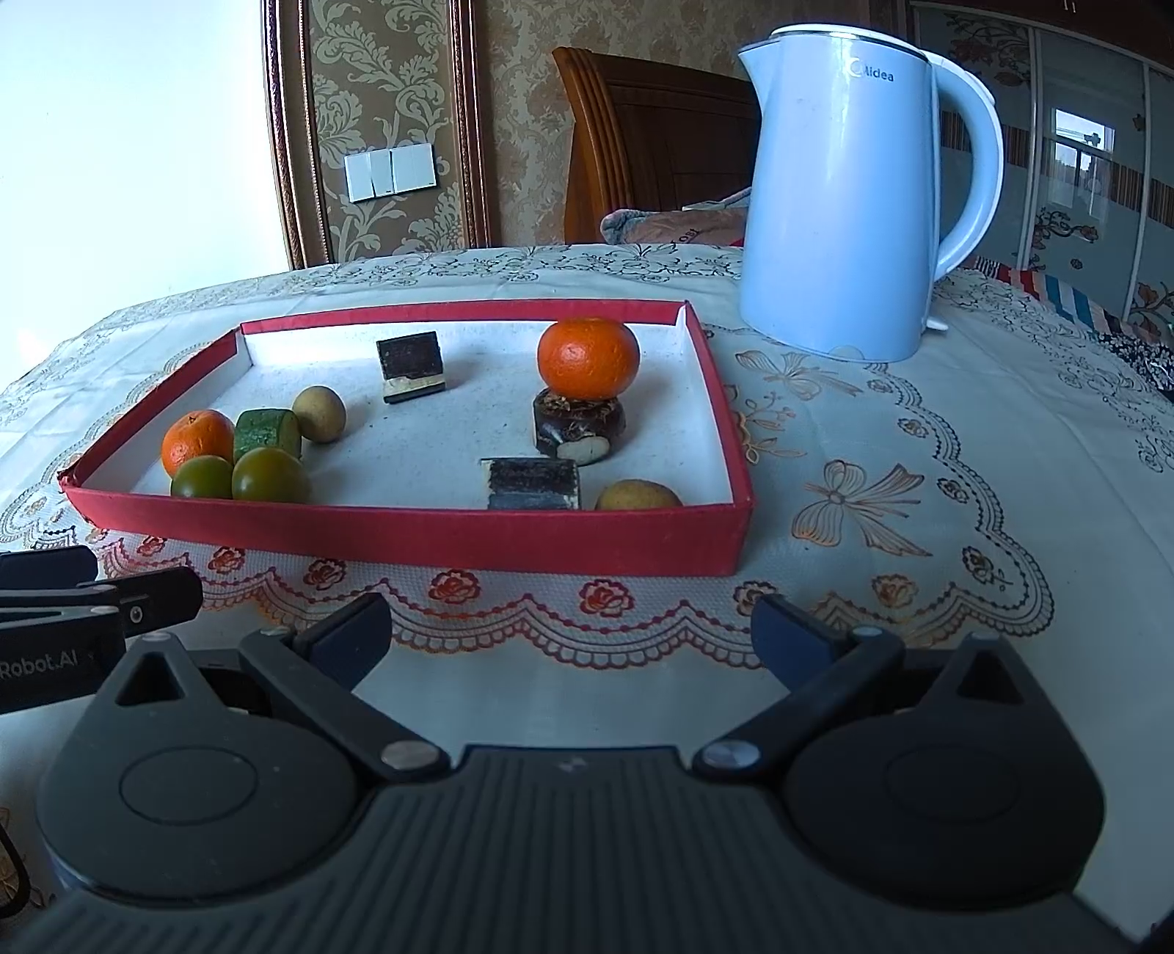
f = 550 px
Prompt: Does dragging the tall pale-blue electric kettle leftward take it away from the middle of the image?
Response: No.

Prompt: If you average the pixel positions of the tall pale-blue electric kettle and the orange @ (588,359), is the result to the left or right of the orange @ (588,359)?
Response: Right.

Prompt: Taking image rows numbered from the top, is the row of the yellowish fruit @ (625,494) minus the row of the tall pale-blue electric kettle positive or negative?
Response: Positive.

Prompt: Assuming identical actual sizes, which would cover fewer pixels: the tall pale-blue electric kettle or the yellowish fruit @ (625,494)?
Response: The tall pale-blue electric kettle.

